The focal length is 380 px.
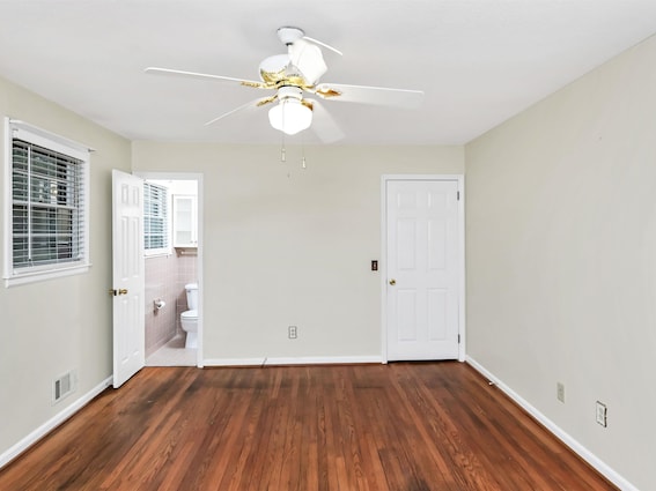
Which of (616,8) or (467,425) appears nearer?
(616,8)

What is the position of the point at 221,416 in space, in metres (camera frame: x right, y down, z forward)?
(-0.82, 1.32, 2.99)

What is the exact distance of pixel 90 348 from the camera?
3363mm

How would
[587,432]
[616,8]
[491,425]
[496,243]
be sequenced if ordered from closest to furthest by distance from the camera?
[616,8] → [587,432] → [491,425] → [496,243]

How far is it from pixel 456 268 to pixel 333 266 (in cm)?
137

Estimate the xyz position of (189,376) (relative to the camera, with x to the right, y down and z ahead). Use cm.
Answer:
(-137, 130, 386)

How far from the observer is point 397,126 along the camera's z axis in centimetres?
344

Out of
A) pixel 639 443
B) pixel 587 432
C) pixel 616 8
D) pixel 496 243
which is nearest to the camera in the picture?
pixel 616 8

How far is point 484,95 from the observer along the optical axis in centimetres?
268

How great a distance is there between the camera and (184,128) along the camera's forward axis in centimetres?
355

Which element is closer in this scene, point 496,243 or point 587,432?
point 587,432

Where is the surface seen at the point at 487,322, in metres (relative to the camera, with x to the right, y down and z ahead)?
(1.56, 0.76, 3.68)

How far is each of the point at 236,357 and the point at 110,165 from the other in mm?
2259

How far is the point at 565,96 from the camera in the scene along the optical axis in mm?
2495

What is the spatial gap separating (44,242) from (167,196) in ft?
8.69

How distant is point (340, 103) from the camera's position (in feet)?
9.42

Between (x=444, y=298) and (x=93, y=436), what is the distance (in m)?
3.37

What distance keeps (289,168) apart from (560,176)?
2.58 metres

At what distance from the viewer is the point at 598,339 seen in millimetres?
2226

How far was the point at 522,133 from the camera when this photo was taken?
3.03 m

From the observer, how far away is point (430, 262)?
13.8ft

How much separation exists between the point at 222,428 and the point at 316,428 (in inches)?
26.8
